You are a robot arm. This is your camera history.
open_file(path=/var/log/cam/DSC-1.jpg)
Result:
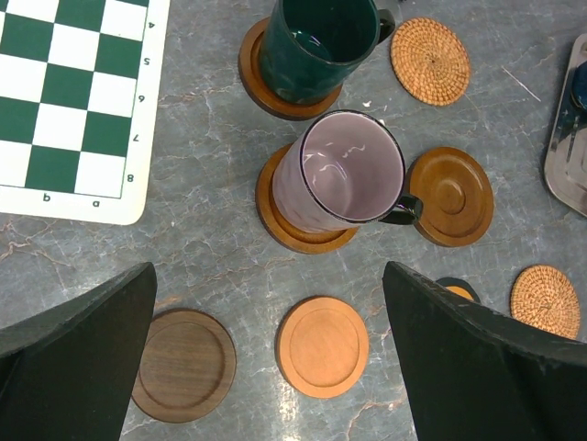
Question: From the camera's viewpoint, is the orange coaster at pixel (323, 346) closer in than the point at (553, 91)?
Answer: Yes

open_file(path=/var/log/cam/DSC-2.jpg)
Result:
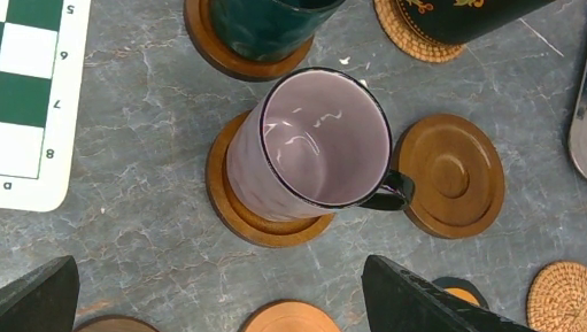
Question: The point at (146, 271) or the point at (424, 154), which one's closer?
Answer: The point at (146, 271)

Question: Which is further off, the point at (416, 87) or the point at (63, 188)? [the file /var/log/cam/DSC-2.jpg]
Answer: The point at (416, 87)

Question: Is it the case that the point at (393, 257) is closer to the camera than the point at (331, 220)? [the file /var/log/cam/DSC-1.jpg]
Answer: No

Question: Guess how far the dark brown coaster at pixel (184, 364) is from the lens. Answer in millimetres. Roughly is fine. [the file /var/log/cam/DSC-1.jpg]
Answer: 321 mm

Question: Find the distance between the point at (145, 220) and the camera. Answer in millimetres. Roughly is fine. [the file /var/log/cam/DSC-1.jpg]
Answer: 335 mm

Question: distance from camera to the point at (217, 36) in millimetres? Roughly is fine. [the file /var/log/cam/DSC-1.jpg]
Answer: 385 mm

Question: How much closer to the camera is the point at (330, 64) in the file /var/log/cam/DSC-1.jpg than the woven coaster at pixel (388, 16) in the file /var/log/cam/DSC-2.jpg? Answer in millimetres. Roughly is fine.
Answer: 156 mm

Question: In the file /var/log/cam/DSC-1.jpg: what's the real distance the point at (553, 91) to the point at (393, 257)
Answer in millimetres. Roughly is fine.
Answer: 338 mm

